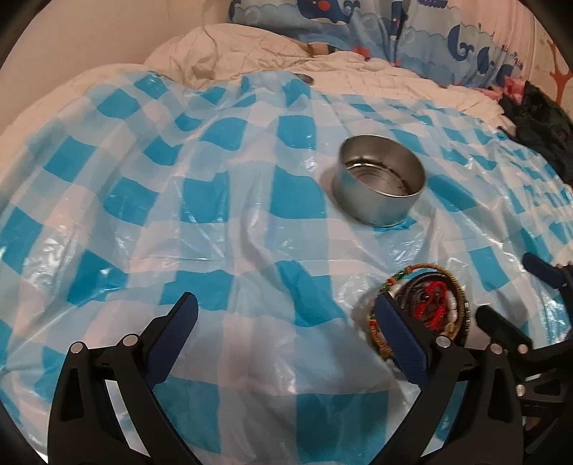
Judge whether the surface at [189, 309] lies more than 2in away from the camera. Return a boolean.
true
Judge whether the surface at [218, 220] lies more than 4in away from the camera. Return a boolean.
true
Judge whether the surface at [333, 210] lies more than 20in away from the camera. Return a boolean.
false
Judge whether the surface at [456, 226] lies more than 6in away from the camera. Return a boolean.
true
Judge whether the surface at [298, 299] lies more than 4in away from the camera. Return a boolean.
true
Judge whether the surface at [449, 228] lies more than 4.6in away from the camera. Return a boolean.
true
